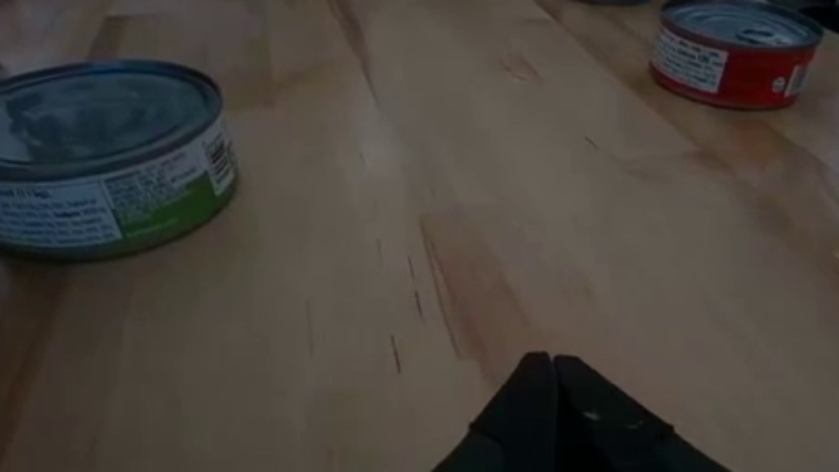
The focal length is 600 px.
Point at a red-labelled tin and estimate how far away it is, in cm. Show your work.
Position in the image: (735, 44)
Edges: (659, 38), (807, 67)
Size in pixels = √((807 − 659)² + (67 − 38)²) = 151 px
Real size ≈ 7.5 cm
Distance = focal length × real size / size in pixels = 600 × 7.5 / 151 = 29.8 cm
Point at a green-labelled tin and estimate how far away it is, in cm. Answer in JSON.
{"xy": [83, 155], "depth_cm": 17.6}
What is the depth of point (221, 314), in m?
0.172
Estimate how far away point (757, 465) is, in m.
0.145
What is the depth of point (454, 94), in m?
0.298
